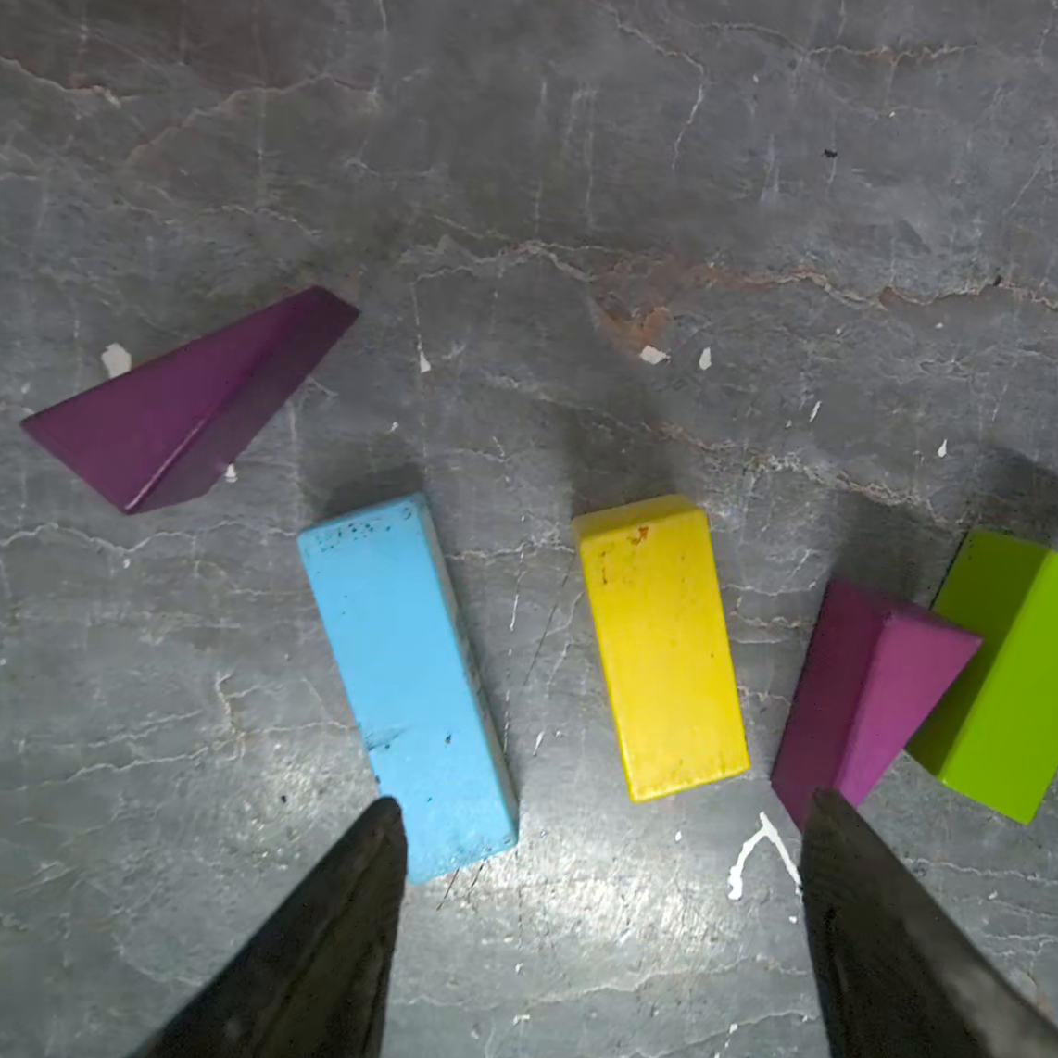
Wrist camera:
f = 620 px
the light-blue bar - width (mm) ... 29
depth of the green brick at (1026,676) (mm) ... 151
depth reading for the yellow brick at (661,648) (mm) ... 139
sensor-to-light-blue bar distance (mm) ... 147
